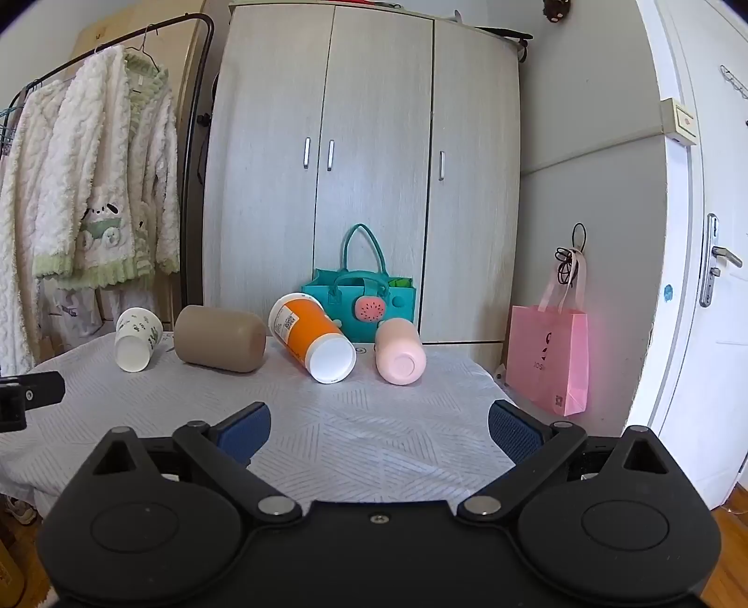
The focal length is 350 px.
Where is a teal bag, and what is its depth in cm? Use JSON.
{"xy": [359, 298], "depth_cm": 88.1}
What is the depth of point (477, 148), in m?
1.053
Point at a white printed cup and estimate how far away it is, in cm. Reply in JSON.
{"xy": [139, 328], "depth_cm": 37.8}
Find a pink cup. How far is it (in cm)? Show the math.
Pixel: (401, 358)
Edge pixels: (376, 359), (421, 344)
Size in the image = √((421 − 376)² + (359 − 344)²) = 47 px
Real size ≈ 5.7 cm
Depth = focal length × real size / size in the image = 350 × 5.7 / 47 = 42.4 cm
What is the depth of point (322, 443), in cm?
28.8
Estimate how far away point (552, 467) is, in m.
0.066
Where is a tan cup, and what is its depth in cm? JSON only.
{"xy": [219, 338], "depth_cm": 38.7}
